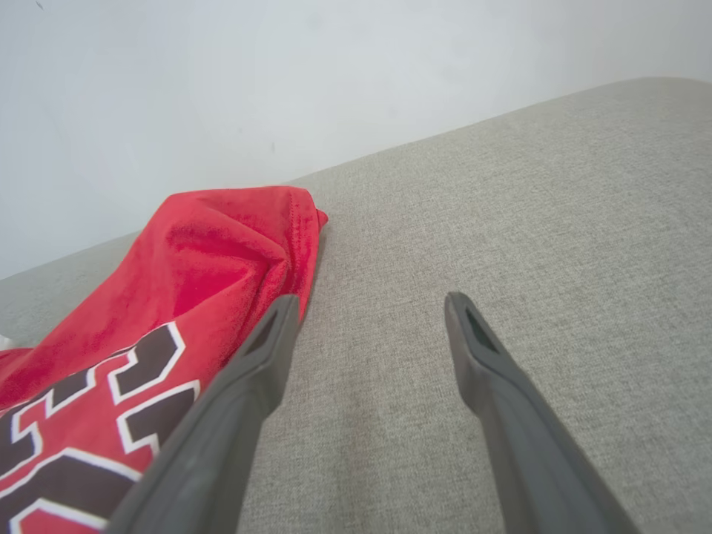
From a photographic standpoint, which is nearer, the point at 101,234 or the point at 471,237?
the point at 471,237

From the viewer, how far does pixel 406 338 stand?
0.172m

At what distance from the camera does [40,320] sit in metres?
0.322

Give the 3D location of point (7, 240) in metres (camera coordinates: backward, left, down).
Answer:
(-0.656, 0.604, -0.045)

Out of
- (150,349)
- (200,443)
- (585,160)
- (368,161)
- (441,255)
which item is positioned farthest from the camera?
(368,161)

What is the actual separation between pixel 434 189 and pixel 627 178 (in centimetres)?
12.4

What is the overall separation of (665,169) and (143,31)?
1.943ft

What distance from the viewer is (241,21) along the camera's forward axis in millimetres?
487

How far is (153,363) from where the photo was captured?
0.505ft

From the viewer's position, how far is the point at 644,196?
198mm

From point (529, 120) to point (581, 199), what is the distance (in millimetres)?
164

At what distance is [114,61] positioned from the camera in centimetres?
51.2

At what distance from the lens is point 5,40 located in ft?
1.632

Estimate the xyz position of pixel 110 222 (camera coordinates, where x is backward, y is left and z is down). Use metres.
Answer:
(-0.637, 0.407, -0.073)

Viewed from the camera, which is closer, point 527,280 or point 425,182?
point 527,280

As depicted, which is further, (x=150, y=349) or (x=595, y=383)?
(x=150, y=349)

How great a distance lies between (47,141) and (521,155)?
0.659 meters

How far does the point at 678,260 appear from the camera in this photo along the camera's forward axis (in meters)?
0.157

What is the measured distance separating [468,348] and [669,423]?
93 mm

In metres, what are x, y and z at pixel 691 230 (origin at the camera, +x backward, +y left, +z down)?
(-0.168, -0.170, -0.019)

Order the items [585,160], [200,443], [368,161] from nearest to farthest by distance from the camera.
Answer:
[200,443], [585,160], [368,161]

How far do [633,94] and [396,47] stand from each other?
0.972 ft

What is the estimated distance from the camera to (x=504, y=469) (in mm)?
64
